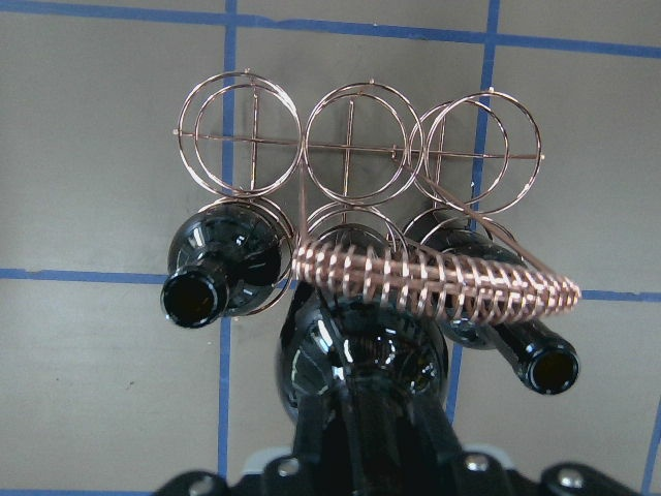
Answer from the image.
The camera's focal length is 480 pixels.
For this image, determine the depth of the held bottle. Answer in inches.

6.7 inches

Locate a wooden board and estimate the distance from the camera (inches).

can't see any wooden board

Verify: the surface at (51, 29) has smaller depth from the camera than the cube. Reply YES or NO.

not in view

